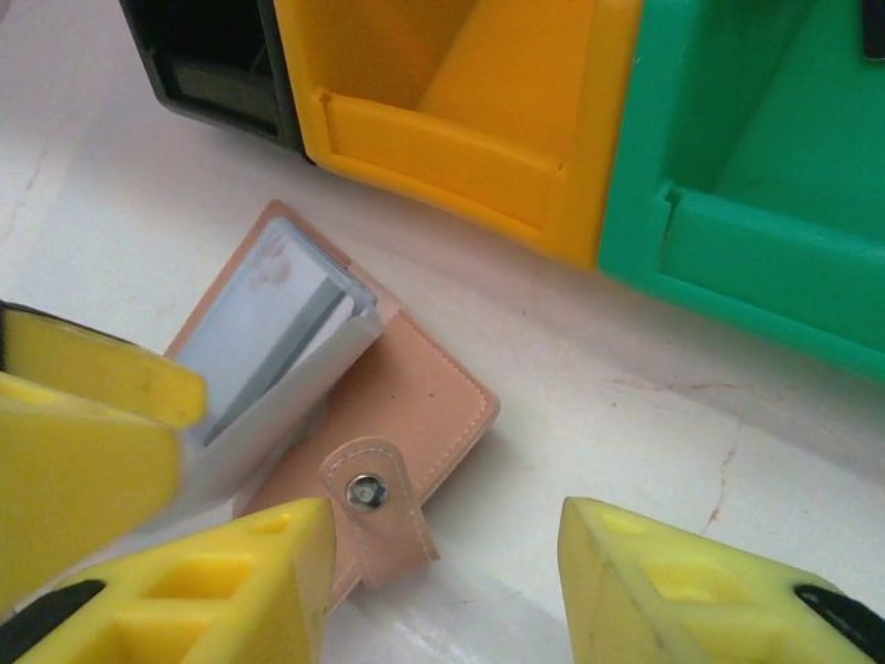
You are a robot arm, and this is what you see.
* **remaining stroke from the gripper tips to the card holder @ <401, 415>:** 0.073 meters.
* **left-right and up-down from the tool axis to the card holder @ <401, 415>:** 0.014 meters left; 0.029 meters down.
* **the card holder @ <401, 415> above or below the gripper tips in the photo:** Above.
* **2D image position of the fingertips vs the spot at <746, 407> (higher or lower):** Lower.
